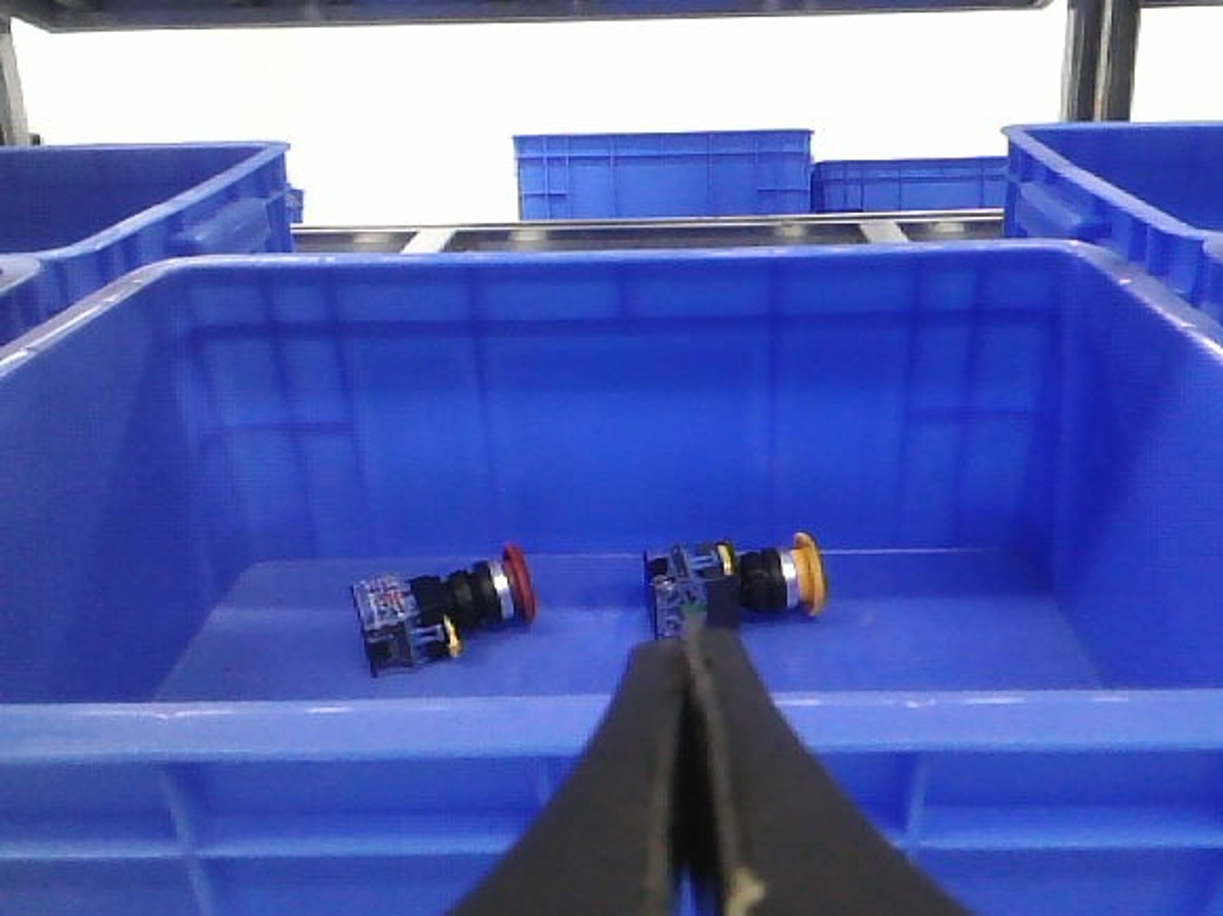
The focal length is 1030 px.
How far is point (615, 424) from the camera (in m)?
0.502
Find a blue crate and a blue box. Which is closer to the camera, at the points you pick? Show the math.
Blue crate: at (662, 171), depth ≈ 151.0 cm
Blue box: at (937, 390), depth ≈ 49.5 cm
Comparison: 49.5 < 151.0
Closer to the camera: blue box
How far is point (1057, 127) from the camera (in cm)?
77.6
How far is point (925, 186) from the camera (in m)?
1.850
